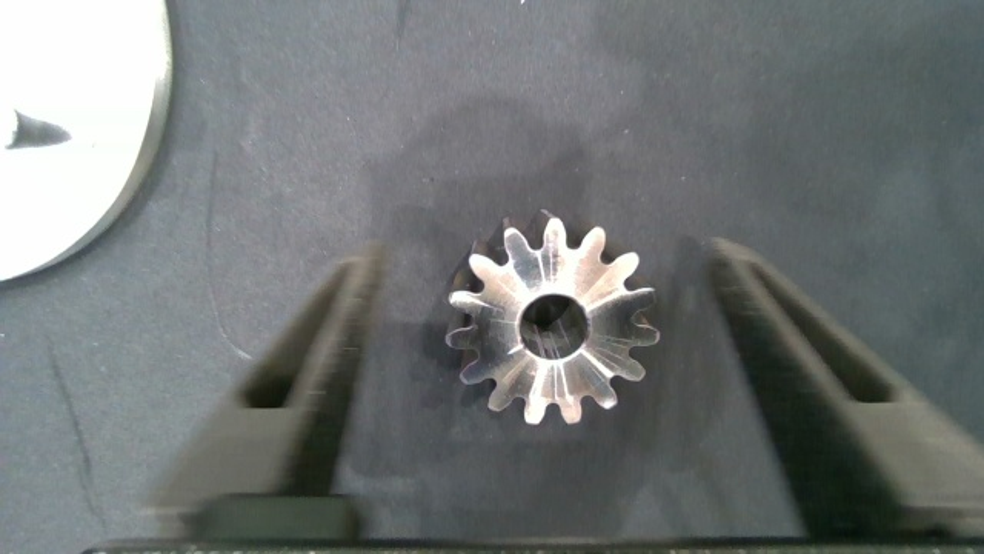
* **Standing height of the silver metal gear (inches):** 1.2
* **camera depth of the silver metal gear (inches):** 4.9
